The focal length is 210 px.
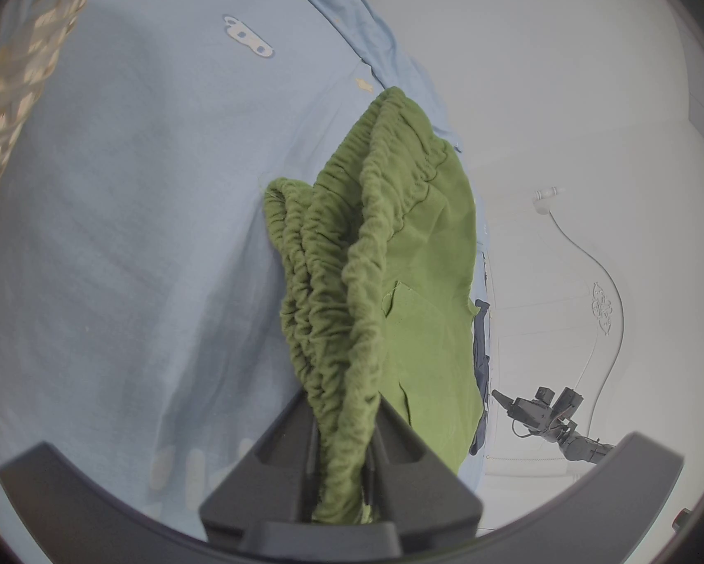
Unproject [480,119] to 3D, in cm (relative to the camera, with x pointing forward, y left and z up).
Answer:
(106.2, -86.5, 105.4)

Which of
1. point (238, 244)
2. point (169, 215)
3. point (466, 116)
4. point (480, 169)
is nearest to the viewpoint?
point (169, 215)

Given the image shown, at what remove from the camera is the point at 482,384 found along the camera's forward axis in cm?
50.3

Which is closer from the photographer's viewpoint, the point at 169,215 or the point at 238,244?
the point at 169,215

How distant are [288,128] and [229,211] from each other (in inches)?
2.85

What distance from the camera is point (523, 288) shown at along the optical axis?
0.874 m

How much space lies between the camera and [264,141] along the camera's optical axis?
93mm

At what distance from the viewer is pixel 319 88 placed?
0.142m

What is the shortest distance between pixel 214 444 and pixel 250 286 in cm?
6.2

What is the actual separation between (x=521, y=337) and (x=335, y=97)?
109.3 cm

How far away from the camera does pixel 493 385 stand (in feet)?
2.610

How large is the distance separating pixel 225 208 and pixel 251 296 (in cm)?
3.7

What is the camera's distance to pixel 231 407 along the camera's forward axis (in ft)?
0.213

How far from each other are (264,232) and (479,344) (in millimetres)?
616

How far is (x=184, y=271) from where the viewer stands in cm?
6.0

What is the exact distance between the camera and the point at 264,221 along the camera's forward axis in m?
0.089

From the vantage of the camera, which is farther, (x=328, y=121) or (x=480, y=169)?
(x=480, y=169)

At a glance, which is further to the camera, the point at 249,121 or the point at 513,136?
the point at 513,136

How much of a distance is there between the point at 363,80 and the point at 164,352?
1.202 ft

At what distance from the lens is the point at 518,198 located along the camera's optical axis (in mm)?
1044

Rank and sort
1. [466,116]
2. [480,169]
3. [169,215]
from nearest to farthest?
[169,215], [466,116], [480,169]

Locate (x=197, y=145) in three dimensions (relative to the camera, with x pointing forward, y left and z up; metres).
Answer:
(0.065, 0.063, 0.056)

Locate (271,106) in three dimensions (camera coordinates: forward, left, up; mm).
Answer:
(99, 47, 105)
